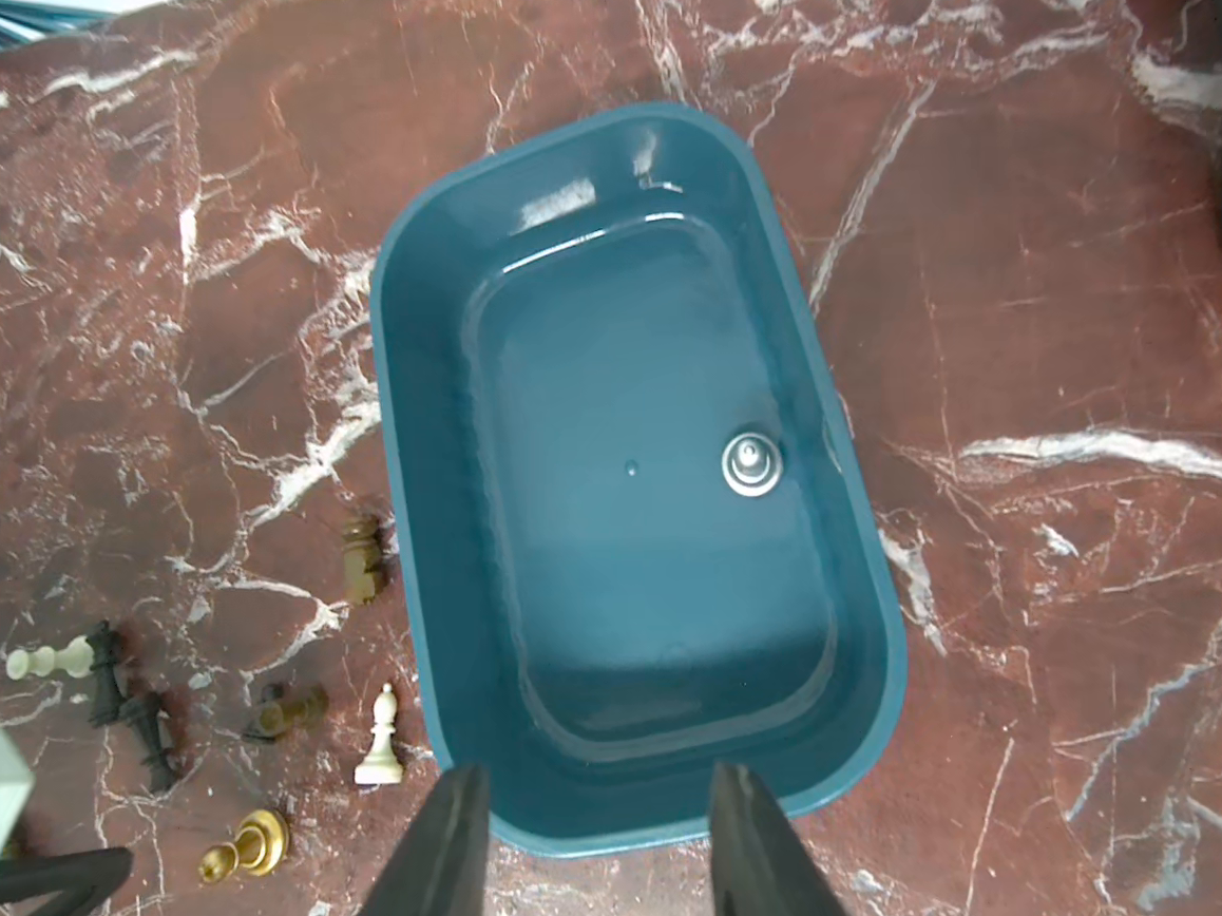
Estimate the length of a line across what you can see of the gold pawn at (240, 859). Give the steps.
Actual span ≈ 4.2 cm
Edge pixels: (214, 882), (283, 823)
Apparent span = sqrt((283 - 214)^2 + (882 - 823)^2) = 91 px
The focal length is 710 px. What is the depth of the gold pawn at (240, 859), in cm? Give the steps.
Depth = focal length * actual span / apparent span = 710 * 4.2 / 91 = 32.8 cm
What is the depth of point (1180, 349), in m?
0.280
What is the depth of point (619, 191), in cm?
32.2
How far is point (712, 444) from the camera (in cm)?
31.2
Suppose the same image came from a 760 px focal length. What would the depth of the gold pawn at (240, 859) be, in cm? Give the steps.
Depth = focal length * actual span / apparent span = 760 * 4.2 / 91 = 35.1 cm
